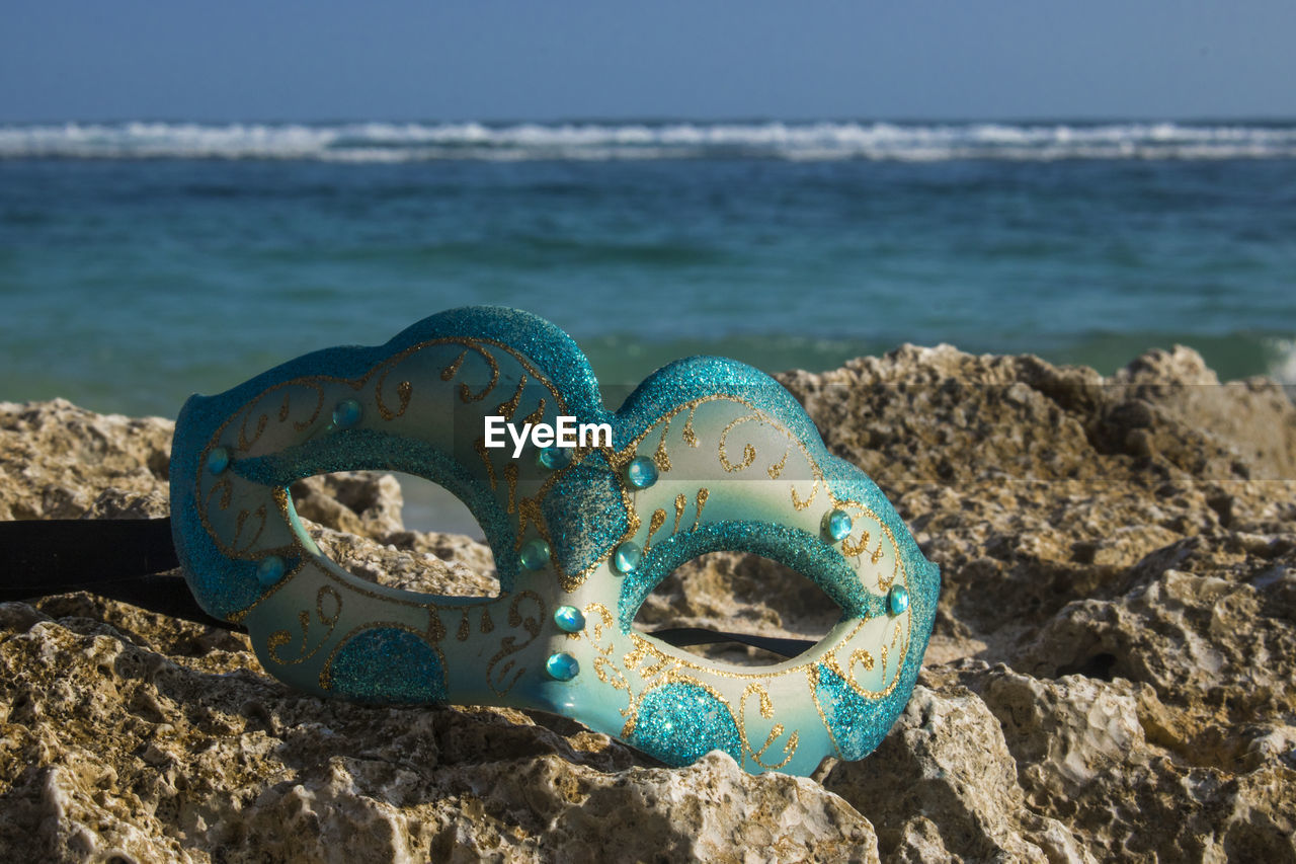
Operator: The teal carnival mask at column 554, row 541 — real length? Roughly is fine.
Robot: Around 17 centimetres long.
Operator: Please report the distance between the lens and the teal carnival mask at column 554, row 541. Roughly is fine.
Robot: 38 centimetres or so.
